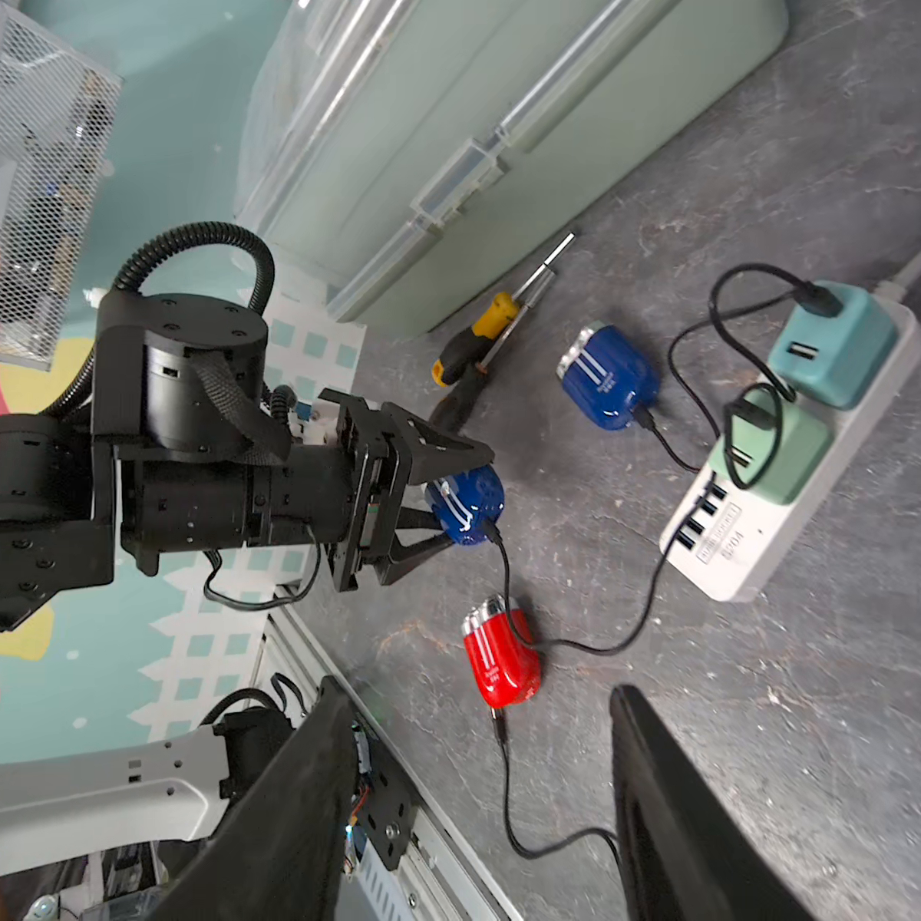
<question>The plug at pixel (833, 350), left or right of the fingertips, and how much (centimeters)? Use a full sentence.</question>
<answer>The sideways correction needed to align the end effector with the plug at pixel (833, 350) is 14.6 centimetres to the right.</answer>
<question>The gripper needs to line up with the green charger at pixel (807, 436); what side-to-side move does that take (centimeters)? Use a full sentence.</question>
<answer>Seen from the wrist camera, the green charger at pixel (807, 436) is offset from the fingertips by 14.5 centimetres to the right.</answer>
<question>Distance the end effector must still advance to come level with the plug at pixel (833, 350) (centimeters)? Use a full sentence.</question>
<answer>Depth-wise, along the approach, the plug at pixel (833, 350) lies in front of the fingers by 14.5 centimetres.</answer>
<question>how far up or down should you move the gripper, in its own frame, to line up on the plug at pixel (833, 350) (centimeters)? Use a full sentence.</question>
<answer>The up/down offset of the plug at pixel (833, 350) from the tool axis, in the gripper's own frame, is 2.6 centimetres up.</answer>
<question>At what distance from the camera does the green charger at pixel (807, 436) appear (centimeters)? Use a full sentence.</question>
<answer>As far as I can tell, the green charger at pixel (807, 436) is 22.7 centimetres from the camera.</answer>
